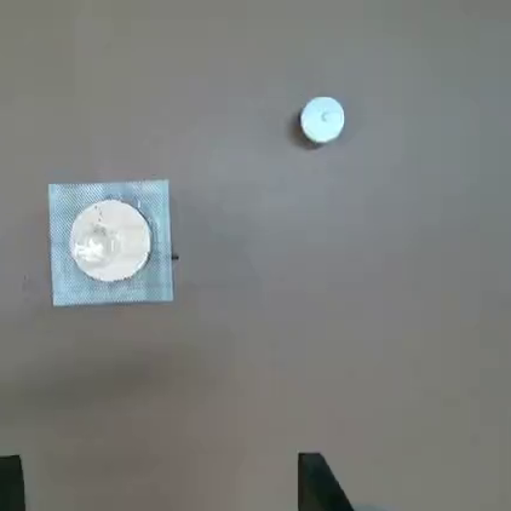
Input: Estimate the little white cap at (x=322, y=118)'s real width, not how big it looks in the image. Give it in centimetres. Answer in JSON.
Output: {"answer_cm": 5.1}
